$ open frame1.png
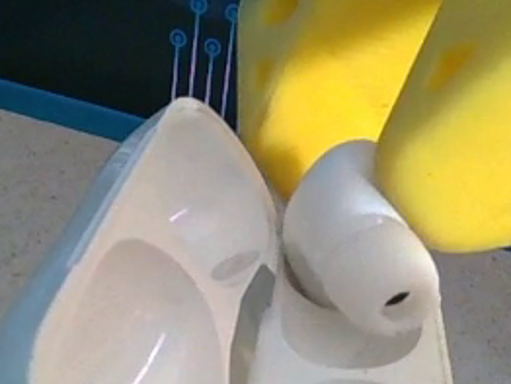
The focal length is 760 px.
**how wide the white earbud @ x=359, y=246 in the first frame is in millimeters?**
14

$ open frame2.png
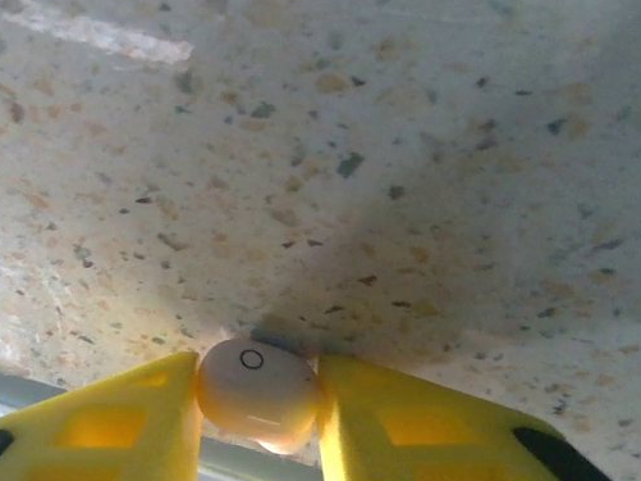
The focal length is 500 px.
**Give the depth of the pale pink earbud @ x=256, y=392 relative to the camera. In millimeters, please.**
81

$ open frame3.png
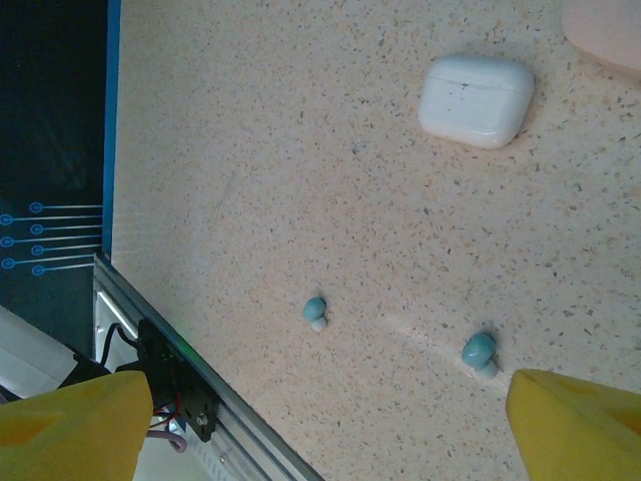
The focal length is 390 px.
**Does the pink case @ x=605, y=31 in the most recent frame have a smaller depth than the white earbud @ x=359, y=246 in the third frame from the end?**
nope

